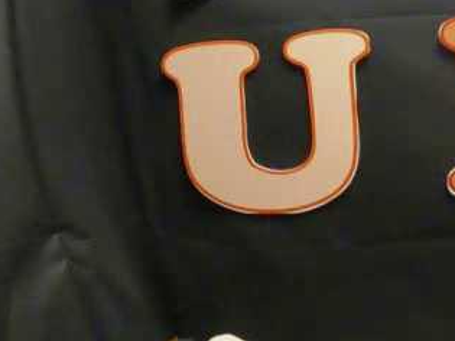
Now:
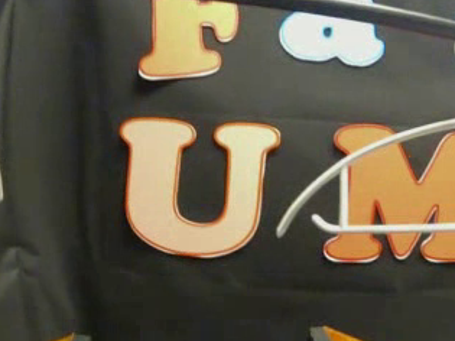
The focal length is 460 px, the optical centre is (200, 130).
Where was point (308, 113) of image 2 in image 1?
[397, 9]
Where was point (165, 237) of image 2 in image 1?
[242, 193]
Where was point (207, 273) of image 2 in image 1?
[301, 233]
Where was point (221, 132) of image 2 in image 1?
[292, 46]
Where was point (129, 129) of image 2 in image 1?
[172, 62]
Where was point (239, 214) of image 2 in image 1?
[332, 150]
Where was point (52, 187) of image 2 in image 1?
[92, 150]
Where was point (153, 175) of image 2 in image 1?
[213, 115]
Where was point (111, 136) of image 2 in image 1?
[152, 76]
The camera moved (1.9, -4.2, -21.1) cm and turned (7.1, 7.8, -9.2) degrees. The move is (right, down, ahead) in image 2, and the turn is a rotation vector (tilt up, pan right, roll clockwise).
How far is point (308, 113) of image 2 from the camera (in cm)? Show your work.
Same point in image 1: (397, 9)
Lens distortion: too large to triangulate
Depth ~ 89.5 cm
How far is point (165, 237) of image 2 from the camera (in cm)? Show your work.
Same point in image 1: (242, 193)
Lens distortion: too large to triangulate
Depth ~ 89.2 cm
